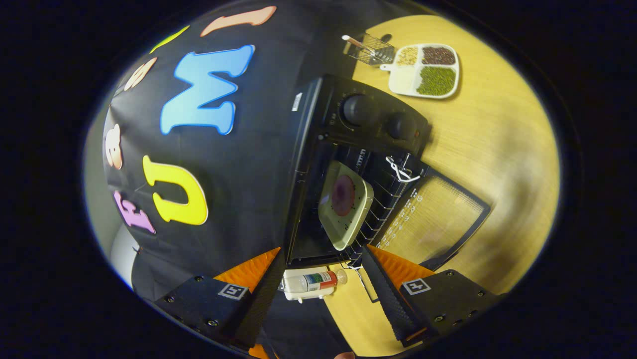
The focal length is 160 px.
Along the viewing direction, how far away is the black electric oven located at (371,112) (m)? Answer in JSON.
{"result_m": 0.159}

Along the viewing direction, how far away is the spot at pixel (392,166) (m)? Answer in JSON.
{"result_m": 0.230}

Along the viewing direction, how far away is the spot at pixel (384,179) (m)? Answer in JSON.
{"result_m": 0.259}

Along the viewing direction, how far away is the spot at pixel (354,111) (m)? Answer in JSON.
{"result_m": 0.153}

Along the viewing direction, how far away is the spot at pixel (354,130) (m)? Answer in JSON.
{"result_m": 0.181}

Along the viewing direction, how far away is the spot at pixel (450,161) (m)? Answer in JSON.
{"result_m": 0.194}

